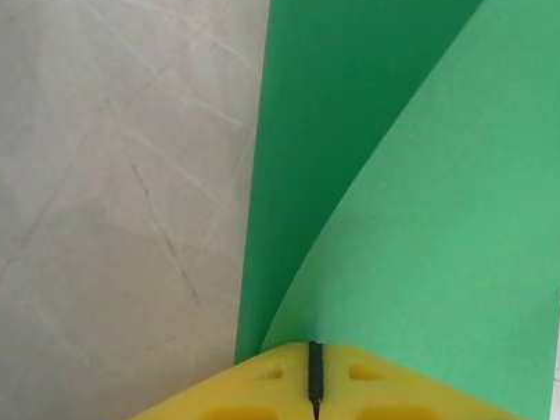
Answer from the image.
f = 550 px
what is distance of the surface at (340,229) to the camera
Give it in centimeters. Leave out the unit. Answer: 9.3
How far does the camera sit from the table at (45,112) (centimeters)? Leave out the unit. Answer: 6.6
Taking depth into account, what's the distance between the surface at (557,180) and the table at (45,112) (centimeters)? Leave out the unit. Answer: 11.2
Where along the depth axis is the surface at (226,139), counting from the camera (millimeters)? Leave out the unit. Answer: 80
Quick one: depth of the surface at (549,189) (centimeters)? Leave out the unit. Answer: 12.5
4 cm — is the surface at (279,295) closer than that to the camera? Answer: No
